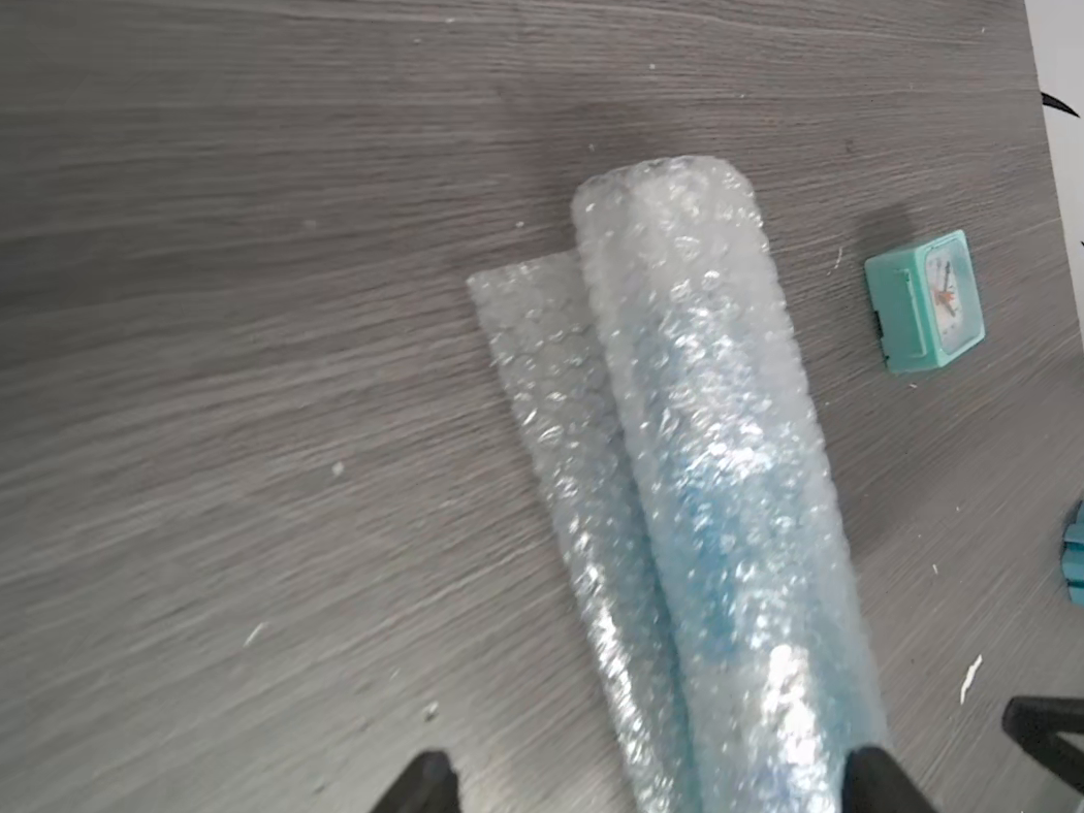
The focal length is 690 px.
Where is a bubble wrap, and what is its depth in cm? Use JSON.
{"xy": [678, 458], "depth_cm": 20.9}
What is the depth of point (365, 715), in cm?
18.8
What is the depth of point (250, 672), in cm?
17.1
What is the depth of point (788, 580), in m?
0.215
